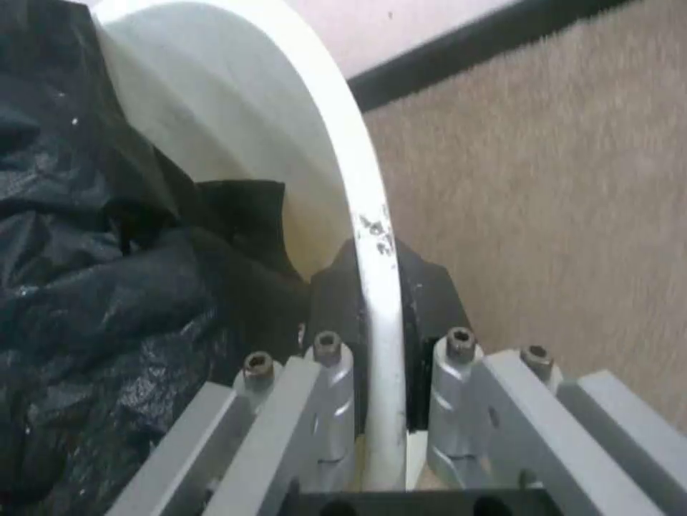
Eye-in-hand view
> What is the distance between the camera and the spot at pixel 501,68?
0.453m
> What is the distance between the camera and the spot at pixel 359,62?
0.456m
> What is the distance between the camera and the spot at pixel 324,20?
0.420m
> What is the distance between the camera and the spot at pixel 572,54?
0.423m
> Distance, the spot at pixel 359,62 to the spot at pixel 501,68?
0.187m
